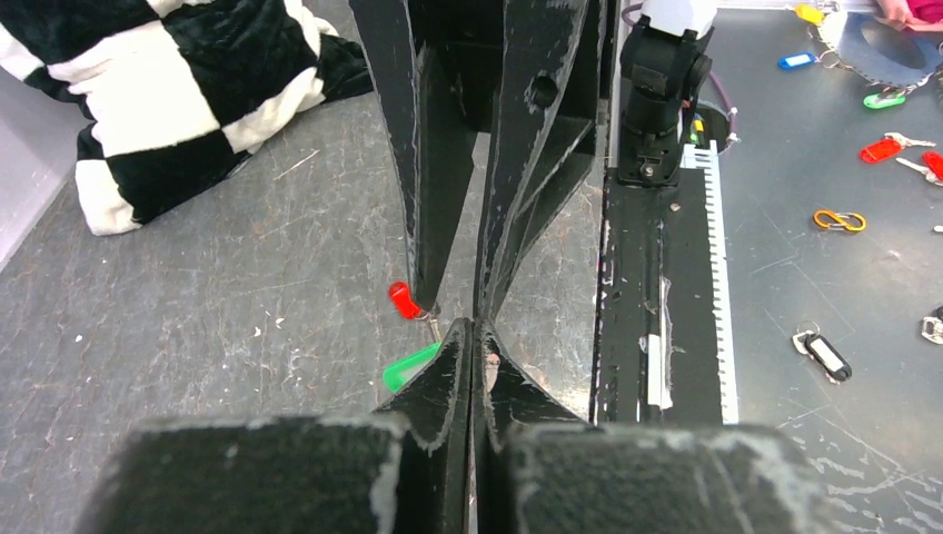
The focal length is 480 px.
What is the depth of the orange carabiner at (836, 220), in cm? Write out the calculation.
True size: about 5.5 cm
Endpoints: (813, 218), (866, 224)
Size in pixels = sqrt((866 - 813)^2 + (224 - 218)^2) = 53 px
Distance from the camera = focal length * true size / size in pixels = 480 * 5.5 / 53 = 49.8 cm
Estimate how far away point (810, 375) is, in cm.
44.4
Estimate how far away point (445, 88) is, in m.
0.157
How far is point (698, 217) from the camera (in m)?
0.535
